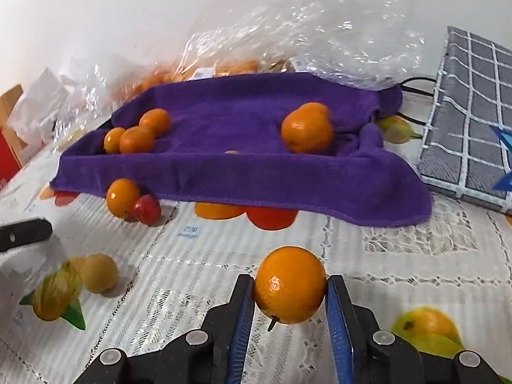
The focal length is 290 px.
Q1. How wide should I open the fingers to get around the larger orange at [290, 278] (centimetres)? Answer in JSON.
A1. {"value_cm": 2.9}

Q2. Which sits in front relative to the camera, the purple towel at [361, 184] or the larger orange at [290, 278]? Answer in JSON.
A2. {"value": "larger orange"}

